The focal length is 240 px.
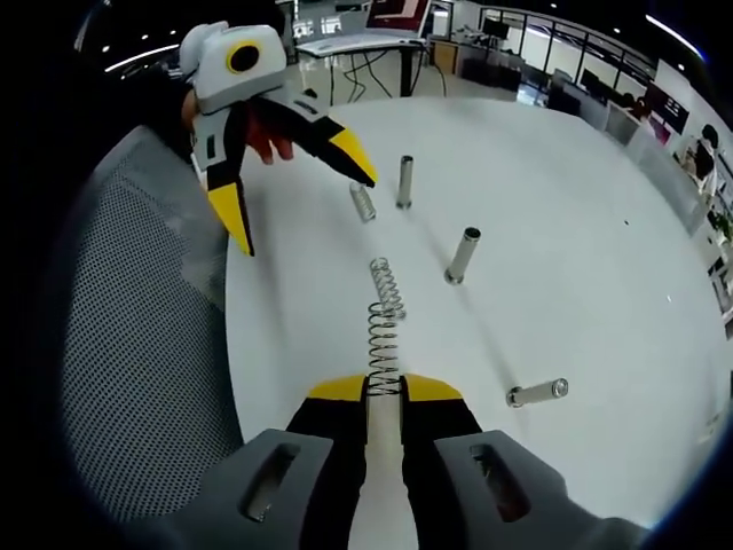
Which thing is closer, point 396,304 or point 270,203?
point 396,304

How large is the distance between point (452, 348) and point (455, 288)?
0.173 ft

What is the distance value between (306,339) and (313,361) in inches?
0.73

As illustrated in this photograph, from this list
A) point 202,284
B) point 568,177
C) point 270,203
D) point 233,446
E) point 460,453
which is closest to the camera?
point 460,453

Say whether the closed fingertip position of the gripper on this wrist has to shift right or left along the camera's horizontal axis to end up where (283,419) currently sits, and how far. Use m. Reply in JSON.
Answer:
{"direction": "left", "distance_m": 0.071}

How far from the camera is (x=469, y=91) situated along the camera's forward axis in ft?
9.06

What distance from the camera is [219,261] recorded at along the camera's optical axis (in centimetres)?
24.2

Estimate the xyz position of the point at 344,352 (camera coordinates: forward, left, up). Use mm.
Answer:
(171, 23, -59)

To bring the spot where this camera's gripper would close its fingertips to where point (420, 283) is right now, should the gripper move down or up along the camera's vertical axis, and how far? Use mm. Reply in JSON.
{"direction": "up", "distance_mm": 52}

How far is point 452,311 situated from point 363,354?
78 mm

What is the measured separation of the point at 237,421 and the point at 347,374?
0.400ft

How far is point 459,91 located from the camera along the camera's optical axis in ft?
8.86

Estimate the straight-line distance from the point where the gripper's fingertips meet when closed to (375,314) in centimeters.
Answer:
6.5

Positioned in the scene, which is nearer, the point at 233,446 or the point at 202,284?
the point at 233,446

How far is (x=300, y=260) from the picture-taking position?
0.715 feet

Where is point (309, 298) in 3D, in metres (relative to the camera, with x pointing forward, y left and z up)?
(0.196, 0.055, -0.022)

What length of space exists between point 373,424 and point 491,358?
10.0 centimetres

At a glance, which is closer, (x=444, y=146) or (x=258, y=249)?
(x=258, y=249)

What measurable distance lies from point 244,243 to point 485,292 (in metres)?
0.19

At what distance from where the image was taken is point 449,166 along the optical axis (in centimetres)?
29.6

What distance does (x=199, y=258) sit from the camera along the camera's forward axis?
216 mm

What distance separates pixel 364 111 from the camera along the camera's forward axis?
0.42 metres

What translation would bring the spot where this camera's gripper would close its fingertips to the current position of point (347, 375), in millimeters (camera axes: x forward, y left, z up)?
(35, 24, -12)

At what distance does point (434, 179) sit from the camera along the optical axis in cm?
28.0

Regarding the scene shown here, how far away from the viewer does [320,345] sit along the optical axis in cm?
17.4

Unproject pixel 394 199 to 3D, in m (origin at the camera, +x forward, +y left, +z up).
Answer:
(0.258, -0.021, 0.079)

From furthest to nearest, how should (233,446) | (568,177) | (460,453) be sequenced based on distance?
(568,177) > (233,446) > (460,453)
